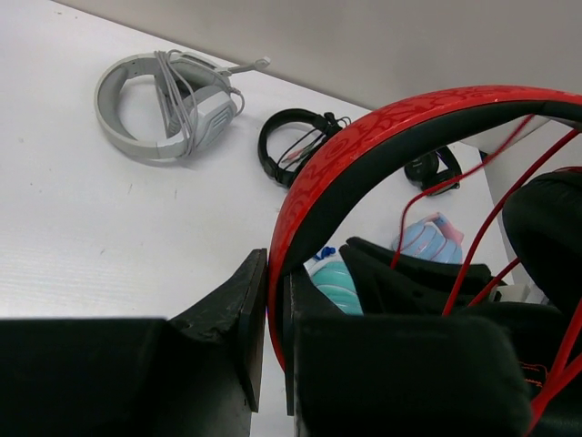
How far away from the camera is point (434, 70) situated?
70.8 centimetres

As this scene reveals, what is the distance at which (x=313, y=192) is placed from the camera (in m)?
0.11

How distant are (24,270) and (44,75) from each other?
12.05 inches

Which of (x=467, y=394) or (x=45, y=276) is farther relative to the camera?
(x=45, y=276)

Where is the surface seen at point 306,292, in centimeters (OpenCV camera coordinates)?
(0.4, 1.9, 9.8)

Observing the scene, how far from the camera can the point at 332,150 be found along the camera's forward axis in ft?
0.37

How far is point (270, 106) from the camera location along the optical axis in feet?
2.29

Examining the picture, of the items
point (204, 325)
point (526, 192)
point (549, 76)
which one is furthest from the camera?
point (549, 76)

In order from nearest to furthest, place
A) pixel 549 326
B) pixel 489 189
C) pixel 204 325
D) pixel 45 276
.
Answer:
pixel 204 325 → pixel 549 326 → pixel 45 276 → pixel 489 189

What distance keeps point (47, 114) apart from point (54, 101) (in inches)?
0.98

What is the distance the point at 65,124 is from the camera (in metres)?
0.52

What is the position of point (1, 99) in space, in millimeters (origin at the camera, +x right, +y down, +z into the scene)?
(-407, -171, 496)

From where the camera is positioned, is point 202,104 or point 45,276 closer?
point 45,276

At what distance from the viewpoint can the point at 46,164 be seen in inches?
19.14

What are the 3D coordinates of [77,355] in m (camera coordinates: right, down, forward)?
(-0.021, 0.013, 0.034)

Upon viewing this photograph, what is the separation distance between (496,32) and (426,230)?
375mm

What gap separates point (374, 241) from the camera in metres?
0.66

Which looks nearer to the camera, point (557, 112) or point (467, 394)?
point (467, 394)

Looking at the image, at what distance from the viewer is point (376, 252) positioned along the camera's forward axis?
0.33m

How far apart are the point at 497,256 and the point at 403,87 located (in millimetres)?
424

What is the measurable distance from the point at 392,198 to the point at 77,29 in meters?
0.64

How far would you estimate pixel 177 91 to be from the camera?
0.52 metres
